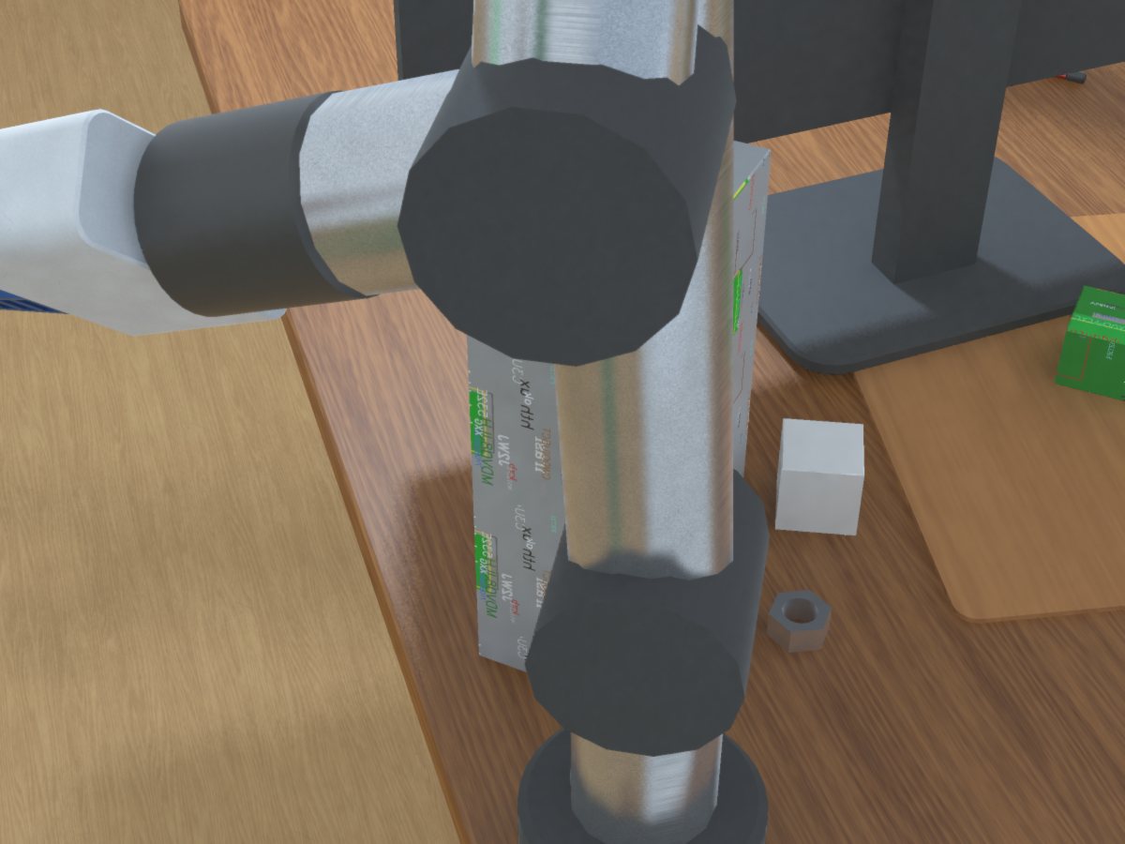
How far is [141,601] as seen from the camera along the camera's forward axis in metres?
2.064

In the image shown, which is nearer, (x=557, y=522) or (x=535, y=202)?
(x=535, y=202)

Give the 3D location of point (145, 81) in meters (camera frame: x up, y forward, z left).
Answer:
(0.572, 3.029, 0.699)

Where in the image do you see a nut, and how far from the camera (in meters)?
(800, 610), 0.838 meters

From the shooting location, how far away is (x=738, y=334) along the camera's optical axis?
818mm

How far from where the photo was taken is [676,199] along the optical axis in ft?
1.424

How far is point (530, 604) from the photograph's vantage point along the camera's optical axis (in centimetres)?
78.6

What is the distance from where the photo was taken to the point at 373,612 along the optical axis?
2051 millimetres

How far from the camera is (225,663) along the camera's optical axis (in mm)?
1989

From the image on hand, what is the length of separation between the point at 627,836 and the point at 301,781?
1226 millimetres

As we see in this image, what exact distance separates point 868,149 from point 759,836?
1.951ft

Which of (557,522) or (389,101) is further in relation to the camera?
(557,522)

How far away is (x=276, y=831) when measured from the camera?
181.0cm

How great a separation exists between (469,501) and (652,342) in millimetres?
375

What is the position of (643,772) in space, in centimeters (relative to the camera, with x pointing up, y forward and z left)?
(-12.9, 66.4, -3.0)

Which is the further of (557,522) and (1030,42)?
(1030,42)

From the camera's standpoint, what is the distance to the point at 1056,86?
1243 millimetres

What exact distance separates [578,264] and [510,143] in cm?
3.7
